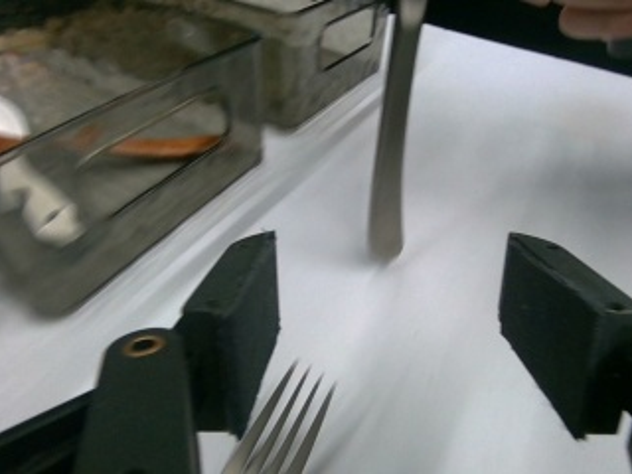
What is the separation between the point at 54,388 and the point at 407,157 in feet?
0.747

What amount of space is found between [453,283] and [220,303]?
16.1cm

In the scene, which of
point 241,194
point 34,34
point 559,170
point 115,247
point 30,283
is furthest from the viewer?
point 34,34

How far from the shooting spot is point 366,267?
214 mm

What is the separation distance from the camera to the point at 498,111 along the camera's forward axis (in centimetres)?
33.9

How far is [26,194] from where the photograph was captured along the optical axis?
0.494 ft

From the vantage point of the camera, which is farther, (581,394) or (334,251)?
(334,251)

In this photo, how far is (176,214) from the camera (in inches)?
8.67

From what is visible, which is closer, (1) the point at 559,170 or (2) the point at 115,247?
(2) the point at 115,247

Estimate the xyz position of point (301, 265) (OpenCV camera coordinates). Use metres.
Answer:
(-0.007, 0.014, 0.214)

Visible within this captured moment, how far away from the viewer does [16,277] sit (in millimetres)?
167

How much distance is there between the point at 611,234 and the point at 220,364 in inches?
10.16

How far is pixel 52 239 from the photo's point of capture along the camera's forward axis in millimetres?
167

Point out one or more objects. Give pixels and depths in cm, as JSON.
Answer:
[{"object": "fork", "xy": [285, 423], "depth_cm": 15.9}]

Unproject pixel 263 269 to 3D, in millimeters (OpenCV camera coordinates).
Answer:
(-11, 7, 89)

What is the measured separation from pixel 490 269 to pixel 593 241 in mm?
74

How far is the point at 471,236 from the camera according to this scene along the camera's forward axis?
23.4 cm

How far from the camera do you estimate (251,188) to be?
25.4 centimetres
